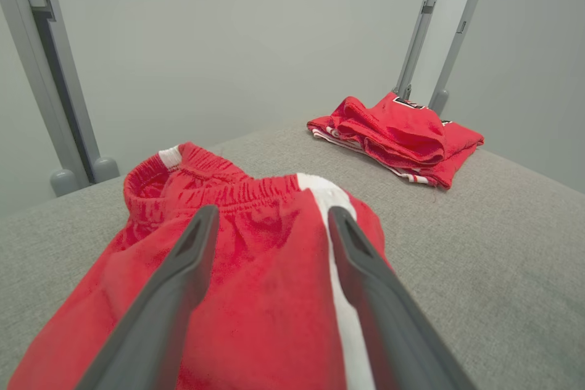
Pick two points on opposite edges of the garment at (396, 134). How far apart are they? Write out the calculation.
Physical size ≈ 17.0 cm
Endpoints: (338, 106), (461, 165)
Apparent size = √((461 - 338)² + (165 - 106)²) = 136 px
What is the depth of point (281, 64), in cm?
72.5
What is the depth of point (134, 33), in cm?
49.0
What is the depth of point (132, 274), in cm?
14.3
